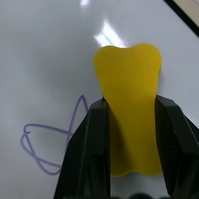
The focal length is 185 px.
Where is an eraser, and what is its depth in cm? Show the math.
Location: (129, 110)
Opposite edges: (127, 47), (130, 172)
Apparent size = √((130 − 127)² + (172 − 47)²) = 125 px
Actual size ≈ 6.3 cm
Distance from the camera = focal length × actual size / apparent size = 185 × 6.3 / 125 = 9.3 cm
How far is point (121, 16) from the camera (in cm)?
12.2
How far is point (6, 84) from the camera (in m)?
0.126
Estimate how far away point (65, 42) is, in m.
0.124
